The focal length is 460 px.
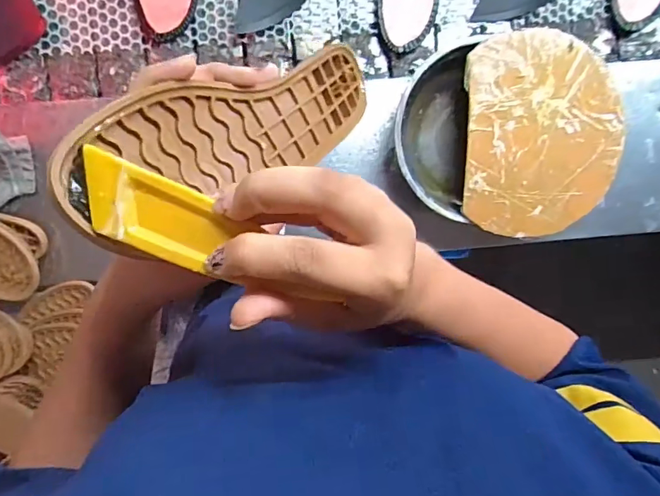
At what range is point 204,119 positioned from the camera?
0.254m

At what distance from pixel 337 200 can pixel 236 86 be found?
0.127 metres

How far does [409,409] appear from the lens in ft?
0.759

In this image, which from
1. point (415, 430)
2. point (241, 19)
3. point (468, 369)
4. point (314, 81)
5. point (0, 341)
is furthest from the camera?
point (241, 19)

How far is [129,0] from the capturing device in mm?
603

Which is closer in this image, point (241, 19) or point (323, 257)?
point (323, 257)

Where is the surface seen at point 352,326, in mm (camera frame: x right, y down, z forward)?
(11, 38, 220)

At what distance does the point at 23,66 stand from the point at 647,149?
85.6 cm

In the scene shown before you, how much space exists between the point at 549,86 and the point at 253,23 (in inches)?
15.17

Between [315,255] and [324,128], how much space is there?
15.7 centimetres

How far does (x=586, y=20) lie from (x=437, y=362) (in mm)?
625

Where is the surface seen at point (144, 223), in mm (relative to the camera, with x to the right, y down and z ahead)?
(-81, -11, 200)

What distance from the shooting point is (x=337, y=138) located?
0.328 m

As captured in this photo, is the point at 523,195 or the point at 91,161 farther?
the point at 523,195

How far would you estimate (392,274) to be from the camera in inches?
7.63

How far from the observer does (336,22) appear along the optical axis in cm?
62.6

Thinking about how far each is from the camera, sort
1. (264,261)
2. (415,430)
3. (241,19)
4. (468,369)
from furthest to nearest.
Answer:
1. (241,19)
2. (468,369)
3. (415,430)
4. (264,261)

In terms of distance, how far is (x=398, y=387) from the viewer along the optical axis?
0.793 ft

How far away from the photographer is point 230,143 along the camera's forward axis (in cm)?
26.5

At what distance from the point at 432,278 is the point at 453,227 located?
0.377 m

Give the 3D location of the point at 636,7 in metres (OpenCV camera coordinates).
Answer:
(0.424, -0.333, 0.638)

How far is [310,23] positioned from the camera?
623 mm

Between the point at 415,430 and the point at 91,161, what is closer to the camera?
the point at 91,161
